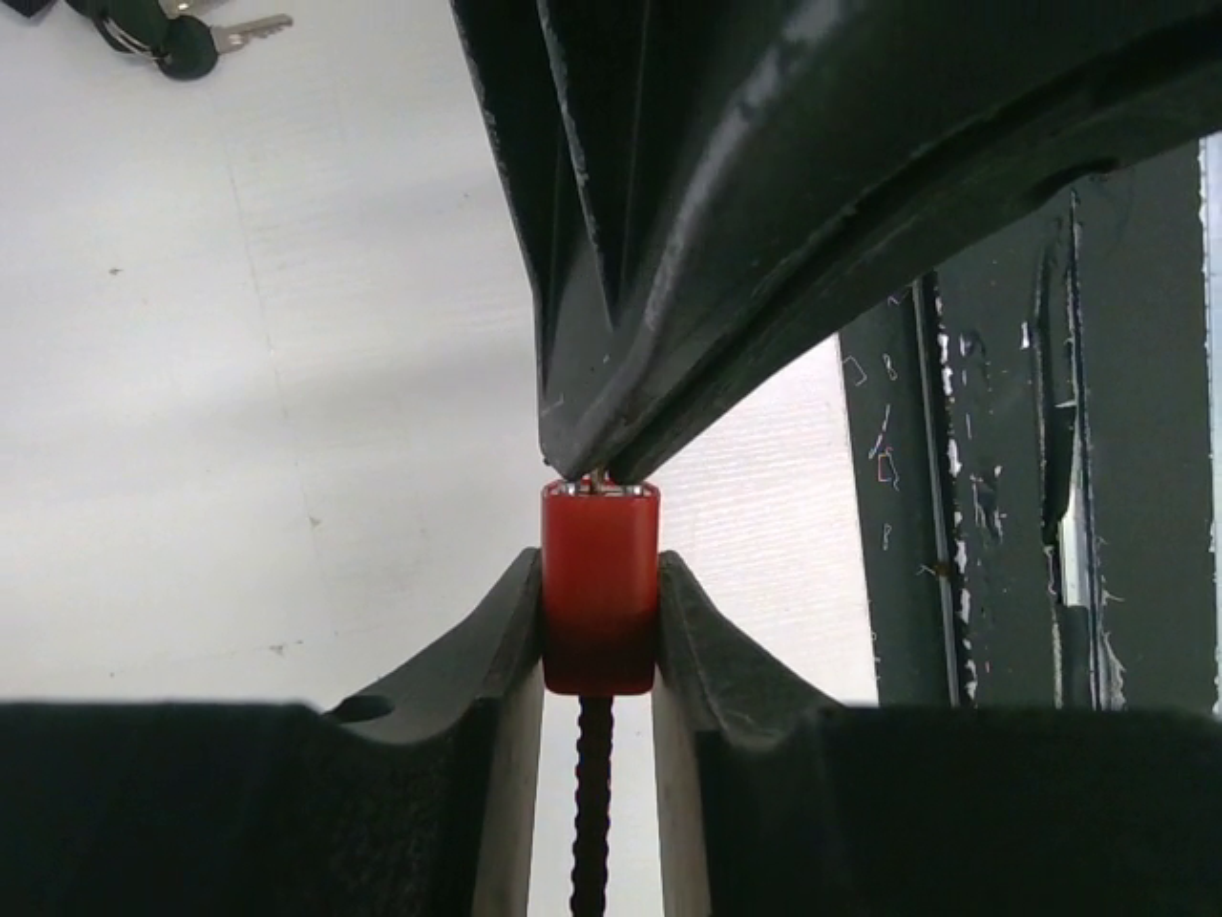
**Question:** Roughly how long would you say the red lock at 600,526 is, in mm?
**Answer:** 33 mm

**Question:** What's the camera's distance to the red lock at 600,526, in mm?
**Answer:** 111 mm

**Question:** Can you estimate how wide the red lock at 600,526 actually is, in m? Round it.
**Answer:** 0.02 m

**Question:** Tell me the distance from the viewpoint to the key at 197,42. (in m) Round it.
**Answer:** 0.28 m

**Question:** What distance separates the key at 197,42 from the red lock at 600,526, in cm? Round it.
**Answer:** 29 cm

